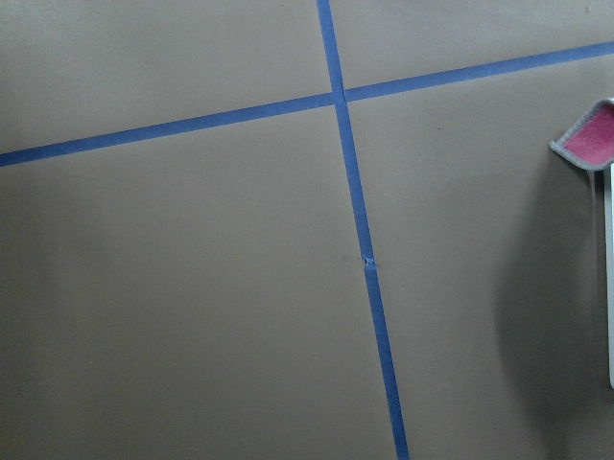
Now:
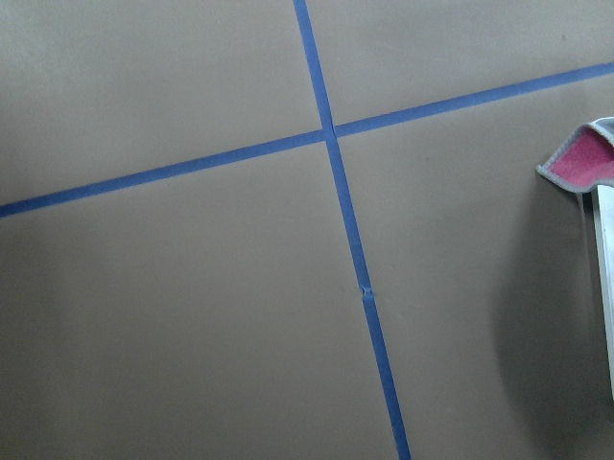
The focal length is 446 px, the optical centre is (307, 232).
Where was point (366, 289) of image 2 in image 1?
[369, 260]
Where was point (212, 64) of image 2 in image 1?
[220, 17]
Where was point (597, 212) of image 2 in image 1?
[608, 191]
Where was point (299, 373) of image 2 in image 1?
[296, 342]
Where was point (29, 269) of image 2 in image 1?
[20, 224]
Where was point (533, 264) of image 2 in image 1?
[540, 243]
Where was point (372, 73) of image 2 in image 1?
[387, 35]
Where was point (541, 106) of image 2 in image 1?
[558, 80]
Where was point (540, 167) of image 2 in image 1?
[554, 143]
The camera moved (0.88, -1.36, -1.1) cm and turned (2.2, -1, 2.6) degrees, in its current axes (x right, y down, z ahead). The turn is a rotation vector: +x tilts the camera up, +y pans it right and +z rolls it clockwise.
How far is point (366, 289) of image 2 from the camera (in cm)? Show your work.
Same point in image 1: (369, 260)
Lens distortion: small
Without the rotation = (369, 260) rotated by (-2.2, 1, -2.6) degrees = (379, 274)
Shift in y = 274 - 289 = -15 px
Pixels from centre = 274 - 232 = 42 px
Depth = (focal length * move down - pixels from centre * move ahead) / shift = (446 * (-1.36) - 42 * (-1.1)) / (-15) = (-606.56 - (-46.2)) / (-15) = -560.36 / (-15) = 37.4 cm
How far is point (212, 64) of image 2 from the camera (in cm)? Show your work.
Same point in image 1: (220, 17)
Lens distortion: small
Without the rotation = (220, 17) rotated by (-2.2, 1, -2.6) degrees = (220, 42)
Shift in y = 42 - 64 = -22 px
Pixels from centre = 42 - 232 = -190 px
Depth = (focal length * move down - pixels from centre * move ahead) / shift = (446 * (-1.36) - (-190) * (-1.1)) / (-22) = (-606.56 - 209) / (-22) = -815.56 / (-22) = 37.1 cm
